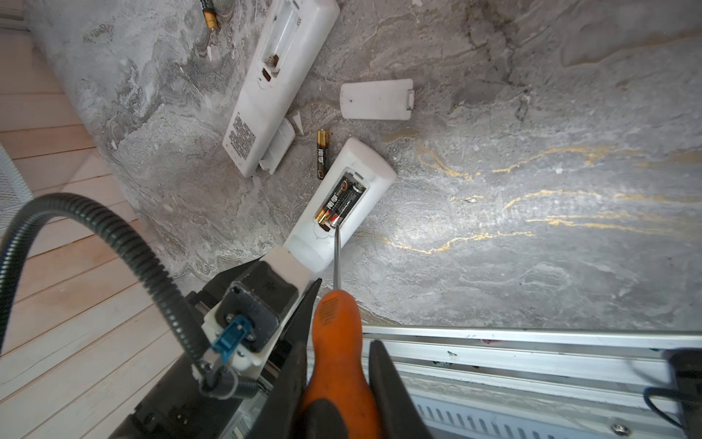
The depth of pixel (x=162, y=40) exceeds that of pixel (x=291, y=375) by 22.7 cm.
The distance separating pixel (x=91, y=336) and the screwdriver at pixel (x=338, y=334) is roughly 73.1 cm.
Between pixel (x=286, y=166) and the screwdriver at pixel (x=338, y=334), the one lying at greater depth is pixel (x=286, y=166).
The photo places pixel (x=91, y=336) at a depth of 53.8 cm.
